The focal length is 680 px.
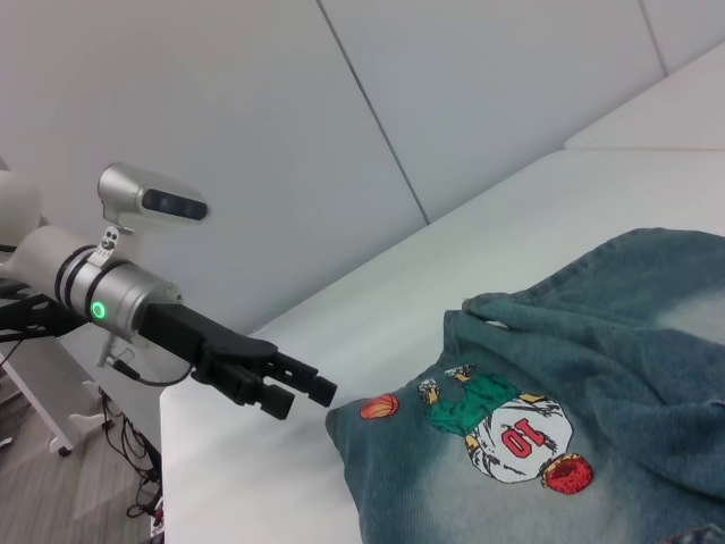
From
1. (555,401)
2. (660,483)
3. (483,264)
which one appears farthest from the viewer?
(483,264)

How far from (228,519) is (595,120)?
71.1cm

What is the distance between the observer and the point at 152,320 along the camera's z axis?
510 millimetres

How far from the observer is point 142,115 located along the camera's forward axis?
0.759 m

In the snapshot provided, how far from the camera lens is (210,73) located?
769 millimetres

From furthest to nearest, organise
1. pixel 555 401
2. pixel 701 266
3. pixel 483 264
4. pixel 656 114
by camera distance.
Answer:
pixel 656 114 → pixel 483 264 → pixel 701 266 → pixel 555 401

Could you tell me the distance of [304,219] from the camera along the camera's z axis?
851 mm

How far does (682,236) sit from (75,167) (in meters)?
0.605

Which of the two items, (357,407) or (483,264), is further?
(483,264)

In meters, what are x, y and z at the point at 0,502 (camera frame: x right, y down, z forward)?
(-1.338, 0.853, 2.571)

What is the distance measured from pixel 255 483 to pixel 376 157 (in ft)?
1.508

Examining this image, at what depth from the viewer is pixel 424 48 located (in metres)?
0.837

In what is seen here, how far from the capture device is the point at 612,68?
920 mm

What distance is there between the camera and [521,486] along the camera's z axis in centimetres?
37.7

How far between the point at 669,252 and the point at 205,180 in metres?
0.511

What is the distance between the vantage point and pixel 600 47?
906mm

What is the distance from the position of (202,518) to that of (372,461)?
16.1cm

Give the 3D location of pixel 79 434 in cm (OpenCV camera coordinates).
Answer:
(-109.0, 62.7, 268.6)

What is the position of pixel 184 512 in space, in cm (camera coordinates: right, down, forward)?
(-13.8, 18.7, 53.9)

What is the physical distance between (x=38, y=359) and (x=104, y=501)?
2.406 feet

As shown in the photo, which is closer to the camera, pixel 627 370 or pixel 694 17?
pixel 627 370

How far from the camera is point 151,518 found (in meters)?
1.900

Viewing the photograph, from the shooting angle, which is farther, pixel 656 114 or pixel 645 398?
pixel 656 114
